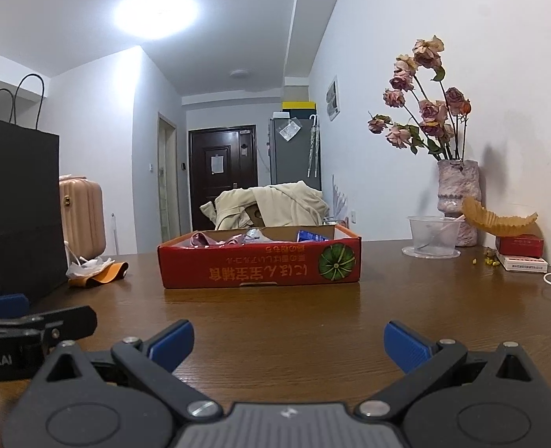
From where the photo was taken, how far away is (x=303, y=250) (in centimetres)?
43.3

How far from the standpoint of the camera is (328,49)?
2.402 meters

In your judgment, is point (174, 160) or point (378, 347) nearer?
point (378, 347)

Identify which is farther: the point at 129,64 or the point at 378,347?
the point at 129,64

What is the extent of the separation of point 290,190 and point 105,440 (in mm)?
1325

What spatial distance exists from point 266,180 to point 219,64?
213.5 cm

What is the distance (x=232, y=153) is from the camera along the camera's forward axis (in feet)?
16.055

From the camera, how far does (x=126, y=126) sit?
2.647m

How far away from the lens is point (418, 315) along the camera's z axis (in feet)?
0.978

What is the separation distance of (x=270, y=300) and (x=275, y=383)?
187 mm

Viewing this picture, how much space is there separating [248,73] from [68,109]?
2495 millimetres

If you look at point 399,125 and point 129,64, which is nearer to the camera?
point 399,125

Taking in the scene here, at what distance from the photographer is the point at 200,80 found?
12.907 ft

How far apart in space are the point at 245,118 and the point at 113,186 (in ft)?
9.136

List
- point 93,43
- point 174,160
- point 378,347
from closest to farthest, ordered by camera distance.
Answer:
1. point 378,347
2. point 93,43
3. point 174,160

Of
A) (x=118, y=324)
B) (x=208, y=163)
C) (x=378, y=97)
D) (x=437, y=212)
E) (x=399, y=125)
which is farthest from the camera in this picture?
(x=208, y=163)

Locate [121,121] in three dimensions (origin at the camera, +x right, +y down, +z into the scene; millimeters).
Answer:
(-1614, -1111, 2637)

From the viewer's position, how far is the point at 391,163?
52.70 inches

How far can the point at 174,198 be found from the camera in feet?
13.867

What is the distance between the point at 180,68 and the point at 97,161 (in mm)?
1720

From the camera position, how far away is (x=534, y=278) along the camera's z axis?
354 millimetres

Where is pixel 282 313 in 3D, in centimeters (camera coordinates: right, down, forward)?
(0.8, 10.6, 33.7)

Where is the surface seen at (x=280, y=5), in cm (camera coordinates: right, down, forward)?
(1.2, -207.3, 219.0)
